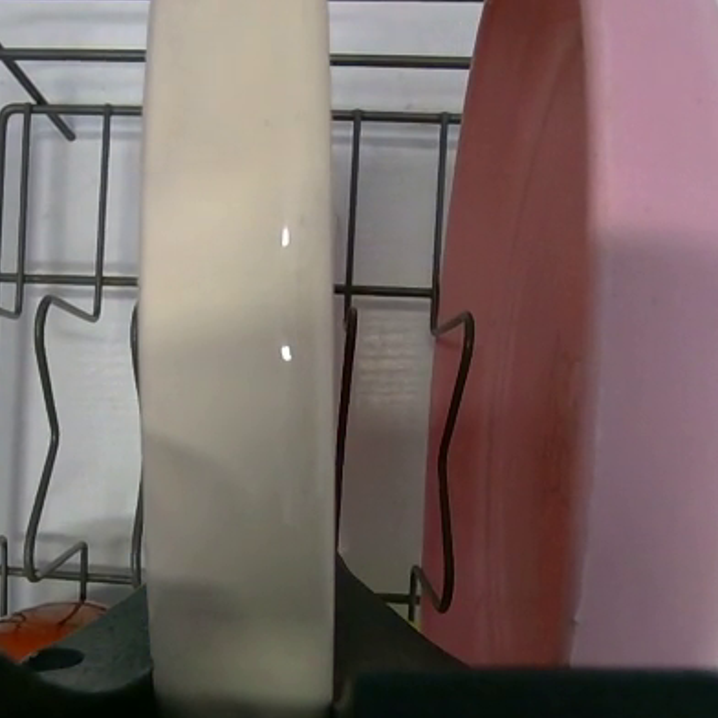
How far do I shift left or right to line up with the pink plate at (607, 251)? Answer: 1.4in to the right
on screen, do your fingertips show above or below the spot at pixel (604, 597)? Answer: above
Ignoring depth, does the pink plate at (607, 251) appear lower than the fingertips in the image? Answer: no
